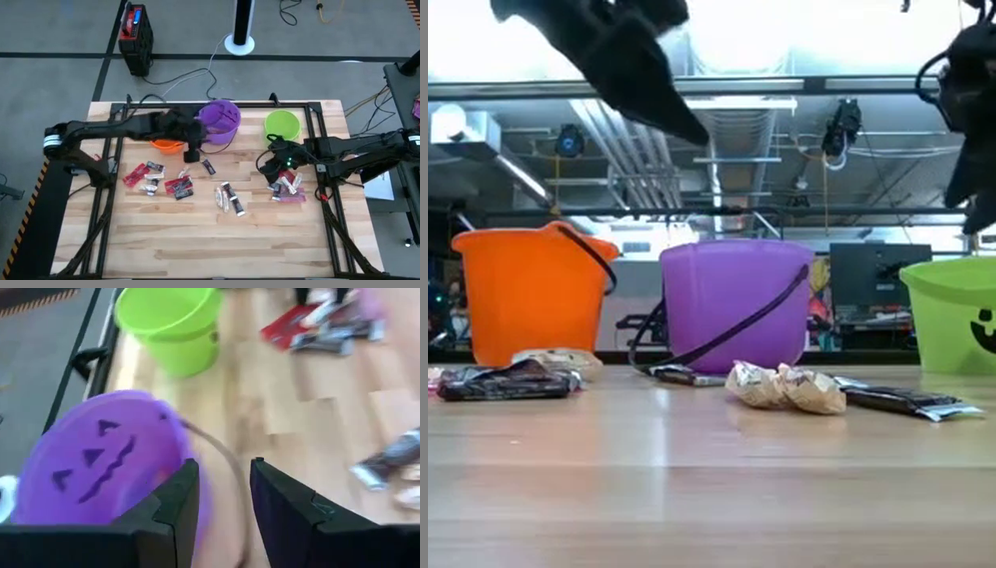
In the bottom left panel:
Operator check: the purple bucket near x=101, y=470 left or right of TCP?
left
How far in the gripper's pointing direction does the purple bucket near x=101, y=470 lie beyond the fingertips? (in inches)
7.8
